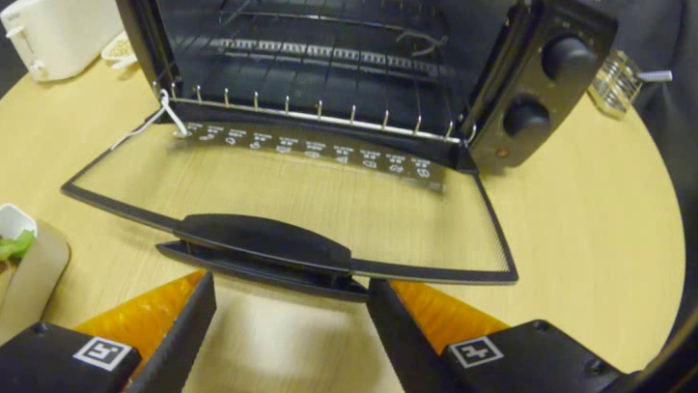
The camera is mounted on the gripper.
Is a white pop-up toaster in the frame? Yes
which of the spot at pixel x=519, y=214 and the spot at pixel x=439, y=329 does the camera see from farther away The spot at pixel x=519, y=214
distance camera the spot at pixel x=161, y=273 ~18.8 cm
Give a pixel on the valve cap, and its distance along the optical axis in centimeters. I can't find the valve cap in this picture.
